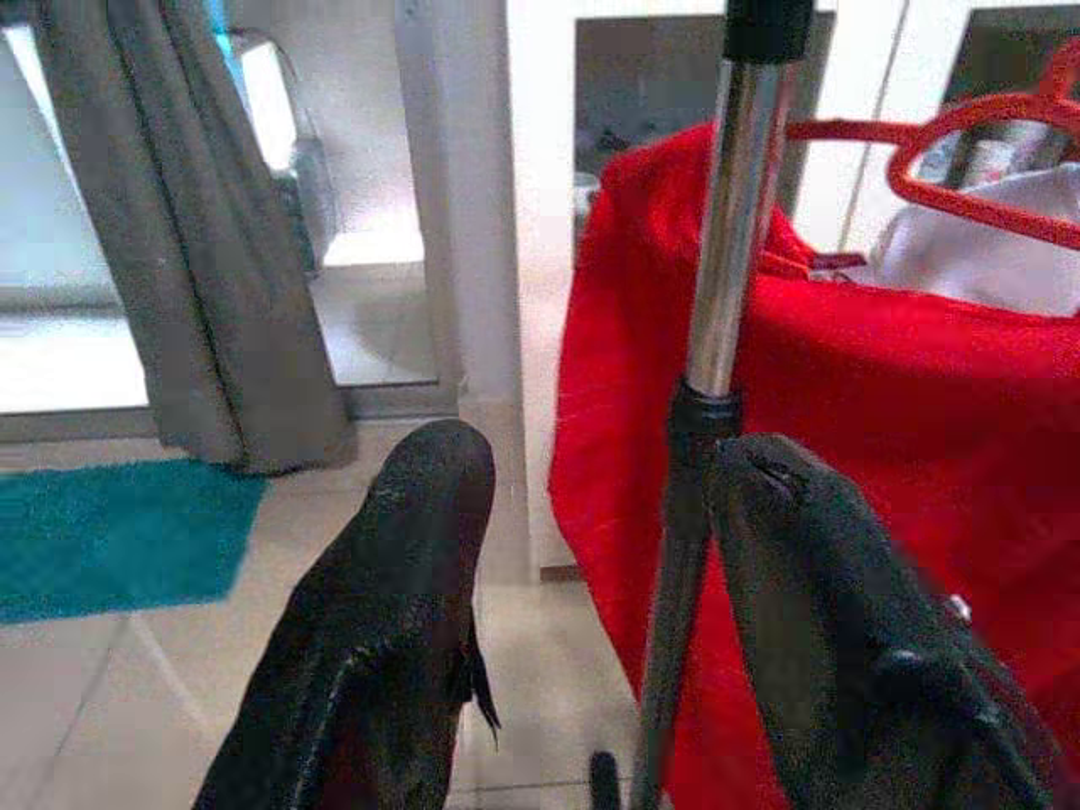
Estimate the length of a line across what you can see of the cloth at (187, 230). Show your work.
Real span ≈ 24.2 cm
Edge pixels: (107, 257), (280, 201)
Apparent span = √((280 - 107)² + (257 - 201)²) = 182 px
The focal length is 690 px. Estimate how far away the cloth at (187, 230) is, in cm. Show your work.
Distance = focal length · real span / apparent span = 690 · 24.2 / 182 = 91.7 cm
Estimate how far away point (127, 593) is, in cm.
103.4
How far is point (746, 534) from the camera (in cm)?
8.5
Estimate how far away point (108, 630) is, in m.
0.983
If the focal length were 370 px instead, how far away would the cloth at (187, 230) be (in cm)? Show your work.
Distance = focal length · real span / apparent span = 370 · 24.2 / 182 = 49.2 cm
